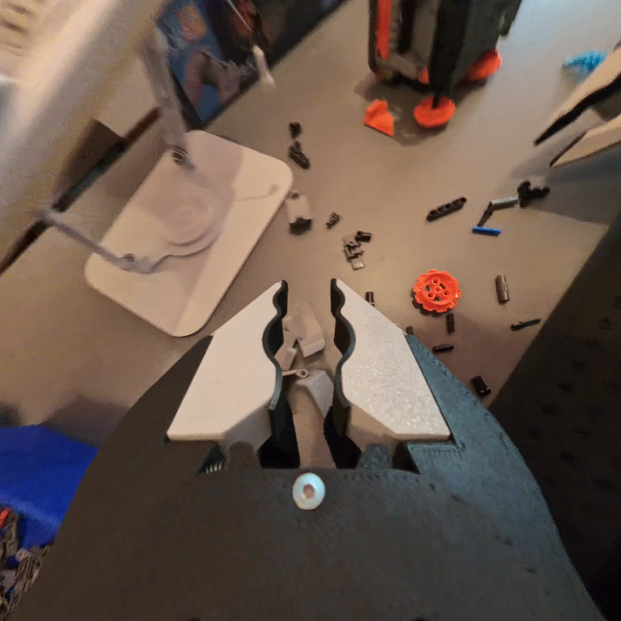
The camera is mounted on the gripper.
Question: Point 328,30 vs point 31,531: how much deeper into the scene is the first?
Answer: ~0.112 m

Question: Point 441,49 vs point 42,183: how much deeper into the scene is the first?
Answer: ~0.107 m

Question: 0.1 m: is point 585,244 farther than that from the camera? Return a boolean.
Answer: True

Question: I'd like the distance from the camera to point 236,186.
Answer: ~0.298 m

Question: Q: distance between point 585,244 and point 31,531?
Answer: ~0.564 m

